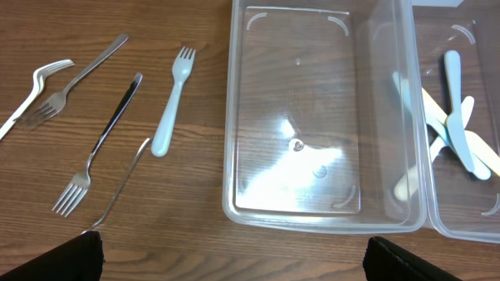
> Distance, please: fingertips to the white plastic utensil near column 453, row 59. I need it in millimetres. Return JSON.
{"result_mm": 439}
> Question for the scene: gripper goes 200 mm ahead in its facing direction — is the white plastic fork near column 181, row 70 still beyond it? Return JSON.
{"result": true}
> Which way to the white plastic fork near column 181, row 70 from the tool tip, left or right? Return JSON.
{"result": "left"}
> The pale utensil near column 50, row 69: nearer than 200 mm to the end effector's fingertips? Return JSON.
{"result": false}
